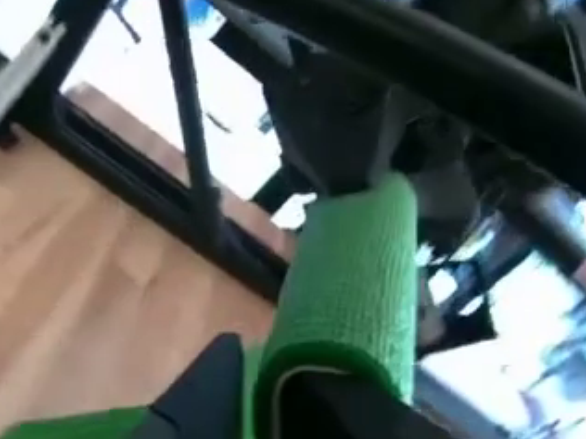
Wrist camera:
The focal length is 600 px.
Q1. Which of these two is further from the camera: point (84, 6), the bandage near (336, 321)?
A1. Point (84, 6).

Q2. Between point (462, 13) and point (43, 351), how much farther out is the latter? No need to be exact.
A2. 112 millimetres.

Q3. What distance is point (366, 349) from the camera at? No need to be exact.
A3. 85 millimetres.

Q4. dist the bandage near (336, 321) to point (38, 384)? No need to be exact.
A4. 326 millimetres.

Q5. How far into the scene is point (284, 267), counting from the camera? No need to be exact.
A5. 656 millimetres.

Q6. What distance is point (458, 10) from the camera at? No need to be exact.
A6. 265 millimetres.

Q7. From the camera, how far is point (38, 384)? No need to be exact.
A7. 356 millimetres.

